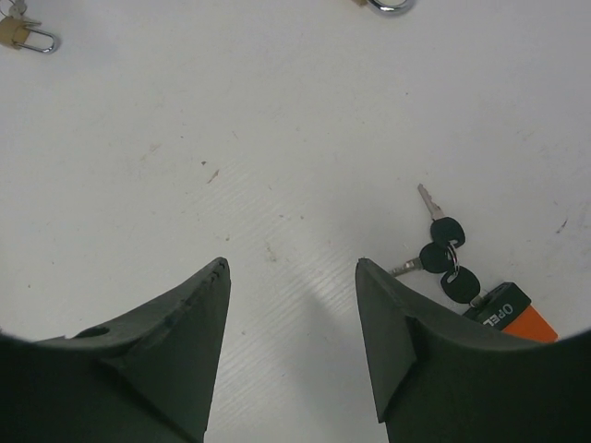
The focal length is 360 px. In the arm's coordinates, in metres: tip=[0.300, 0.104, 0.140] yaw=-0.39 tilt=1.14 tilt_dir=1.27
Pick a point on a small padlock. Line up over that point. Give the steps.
Small padlock: at (25, 36)
Spot straight below the gripper: (325, 288)
Offset right in the picture ≈ -0.320 m
Offset up in the picture ≈ 0.273 m
Picture right, in the arm's axes = (cos(yaw), sin(yaw)) = (cos(-0.39), sin(-0.39)) = (0.925, -0.380)
Picture up, in the arm's axes = (-sin(yaw), cos(yaw)) = (0.380, 0.925)
Move = offset right * picture right + offset up * picture up = -0.320 * (0.925, -0.380) + 0.273 * (0.380, 0.925) = (-0.192, 0.374) m
Target = tip + move = (0.300, 0.104) + (-0.192, 0.374) = (0.108, 0.478) m
Length of the move = sqrt((-0.192)^2 + 0.374^2) = 0.420 m
Already lined up (within 0.02 m)? 0.420 >= 0.02, so no
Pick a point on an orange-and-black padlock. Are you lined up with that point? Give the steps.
Orange-and-black padlock: at (510, 316)
Spot straight below the gripper: (325, 288)
Offset right in the picture ≈ 0.116 m
Offset up in the picture ≈ -0.021 m
Picture right, in the arm's axes = (cos(yaw), sin(yaw)) = (cos(-0.39), sin(-0.39)) = (0.925, -0.380)
Picture up, in the arm's axes = (-sin(yaw), cos(yaw)) = (0.380, 0.925)
Move = offset right * picture right + offset up * picture up = 0.116 * (0.925, -0.380) + (-0.021) * (0.380, 0.925) = (0.099, -0.064) m
Target = tip + move = (0.300, 0.104) + (0.099, -0.064) = (0.399, 0.040) m
Length of the move = sqrt(0.099^2 + (-0.064)^2) = 0.118 m
Lined up (within 0.02 m)? 0.118 >= 0.02, so no
